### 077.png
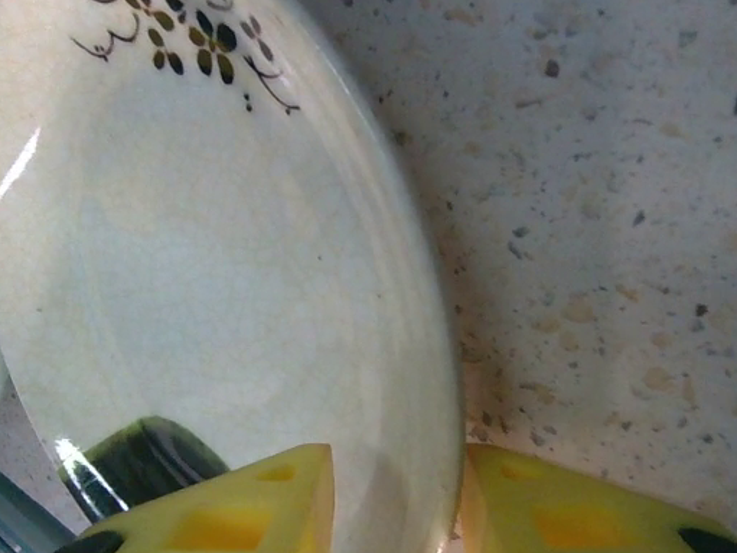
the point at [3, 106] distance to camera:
136 mm.
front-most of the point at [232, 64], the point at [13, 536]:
The point at [232, 64].
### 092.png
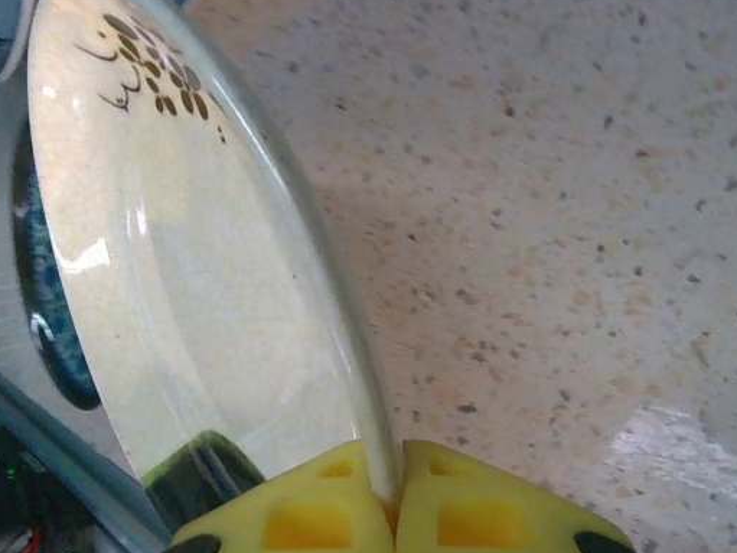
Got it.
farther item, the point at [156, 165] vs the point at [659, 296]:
The point at [156, 165].
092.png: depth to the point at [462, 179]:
132 mm.
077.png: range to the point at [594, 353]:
77 mm.
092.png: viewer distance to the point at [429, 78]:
134 mm.
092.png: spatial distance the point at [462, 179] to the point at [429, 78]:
26 mm.
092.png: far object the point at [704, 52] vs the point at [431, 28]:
The point at [431, 28].
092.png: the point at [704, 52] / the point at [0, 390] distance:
561 mm.
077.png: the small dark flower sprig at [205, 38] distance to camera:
100 mm.
